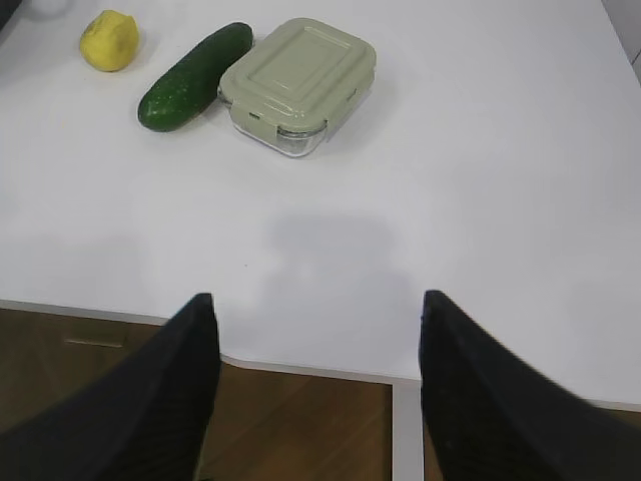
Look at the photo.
The approach-axis offset between the TCP and the pale green lunch box located at (298,82) is 33.4 cm.
Depth aside, aligning with the pale green lunch box located at (298,82) needs a move of 1.0 cm left and 0.8 cm up.
Only counting the approach direction, the lemon located at (110,39) is forward of the fingertip plane by 40.2 cm.
The side offset from the fingertips to the lemon located at (110,39) works out to 18.8 cm left.
In the gripper's frame, the lemon located at (110,39) sits relative to its pointing line, up or down, at 3.7 cm up.
